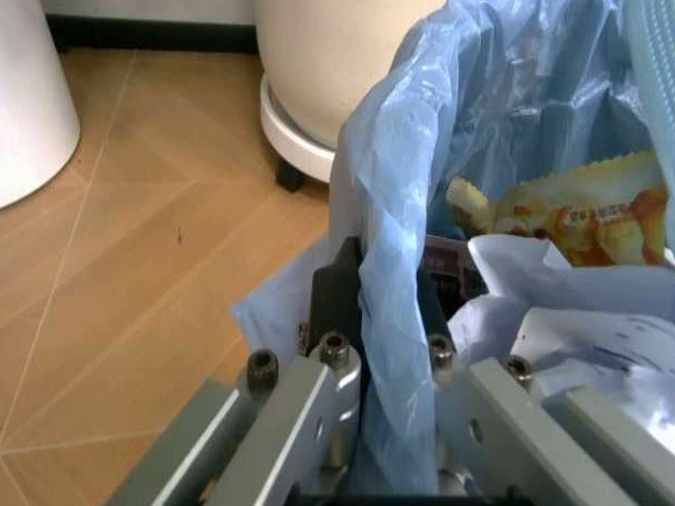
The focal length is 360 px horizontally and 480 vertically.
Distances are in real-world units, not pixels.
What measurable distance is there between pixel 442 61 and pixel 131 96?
0.963 m

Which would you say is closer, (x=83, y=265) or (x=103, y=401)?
(x=103, y=401)

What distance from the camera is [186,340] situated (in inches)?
22.20

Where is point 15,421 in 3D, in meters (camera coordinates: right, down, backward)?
(-0.433, 0.171, -0.476)

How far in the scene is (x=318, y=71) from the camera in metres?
0.585

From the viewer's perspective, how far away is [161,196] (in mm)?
718

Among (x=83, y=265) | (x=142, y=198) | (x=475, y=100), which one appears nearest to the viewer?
(x=475, y=100)

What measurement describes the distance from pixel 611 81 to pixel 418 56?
0.109 m

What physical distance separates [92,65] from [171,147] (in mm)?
353

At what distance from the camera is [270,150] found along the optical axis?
32.76 inches

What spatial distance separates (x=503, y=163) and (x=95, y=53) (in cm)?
113.1

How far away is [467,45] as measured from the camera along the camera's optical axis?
0.476ft

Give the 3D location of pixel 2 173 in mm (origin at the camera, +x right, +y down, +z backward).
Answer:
(-595, -106, -630)

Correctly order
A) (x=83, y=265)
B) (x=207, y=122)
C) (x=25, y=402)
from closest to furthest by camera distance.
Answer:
(x=25, y=402)
(x=83, y=265)
(x=207, y=122)

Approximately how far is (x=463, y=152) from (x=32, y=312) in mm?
669

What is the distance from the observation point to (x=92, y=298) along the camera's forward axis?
1.913 ft

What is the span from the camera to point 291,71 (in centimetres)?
61.4

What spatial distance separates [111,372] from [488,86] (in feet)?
1.875

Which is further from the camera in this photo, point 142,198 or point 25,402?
point 142,198

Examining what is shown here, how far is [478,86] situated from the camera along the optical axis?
6.61 inches

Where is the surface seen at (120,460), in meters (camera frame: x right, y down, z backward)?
(-0.286, 0.205, -0.466)

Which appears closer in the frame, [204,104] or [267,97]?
[267,97]

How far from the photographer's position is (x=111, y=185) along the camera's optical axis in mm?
717
